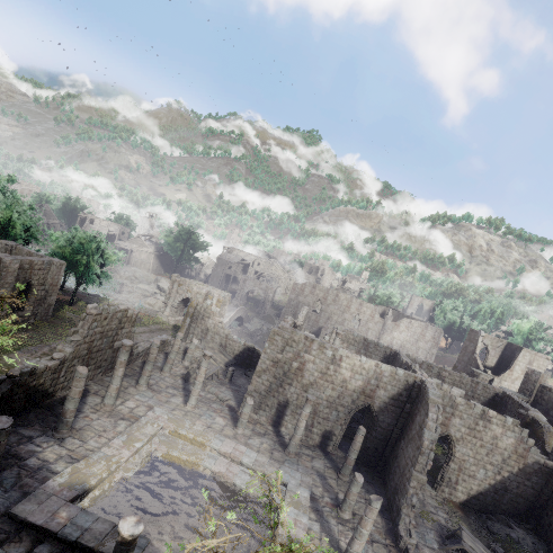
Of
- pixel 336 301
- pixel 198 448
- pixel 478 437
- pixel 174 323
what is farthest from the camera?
pixel 336 301

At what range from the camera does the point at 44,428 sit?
1655 cm

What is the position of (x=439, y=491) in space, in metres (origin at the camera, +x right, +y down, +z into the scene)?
(10.79, 14.26, 22.66)

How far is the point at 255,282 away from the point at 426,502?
5797 centimetres

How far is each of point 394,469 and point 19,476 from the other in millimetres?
18832

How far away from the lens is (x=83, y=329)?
65.7 feet

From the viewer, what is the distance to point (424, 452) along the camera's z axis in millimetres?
18160

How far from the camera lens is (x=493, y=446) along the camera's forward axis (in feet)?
72.3

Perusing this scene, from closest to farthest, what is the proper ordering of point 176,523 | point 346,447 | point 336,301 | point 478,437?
point 176,523 → point 478,437 → point 346,447 → point 336,301

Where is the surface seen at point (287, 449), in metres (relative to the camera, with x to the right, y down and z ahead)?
(0.71, 10.69, 21.37)

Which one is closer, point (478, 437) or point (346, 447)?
point (478, 437)

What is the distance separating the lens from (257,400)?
24.5 m

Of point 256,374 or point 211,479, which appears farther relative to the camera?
point 256,374

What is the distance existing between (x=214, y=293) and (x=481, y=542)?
3467 cm

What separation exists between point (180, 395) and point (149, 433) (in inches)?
231

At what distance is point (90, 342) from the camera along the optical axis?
67.9ft

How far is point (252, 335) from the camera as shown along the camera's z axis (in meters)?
65.0

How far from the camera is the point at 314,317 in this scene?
241 feet

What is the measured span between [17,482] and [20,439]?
265cm

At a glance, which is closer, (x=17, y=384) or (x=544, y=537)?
(x=17, y=384)

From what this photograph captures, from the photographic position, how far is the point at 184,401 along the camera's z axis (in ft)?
77.3

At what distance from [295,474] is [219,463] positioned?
4.23 meters

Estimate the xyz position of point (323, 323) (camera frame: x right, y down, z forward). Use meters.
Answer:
(9.74, 9.97, 72.95)
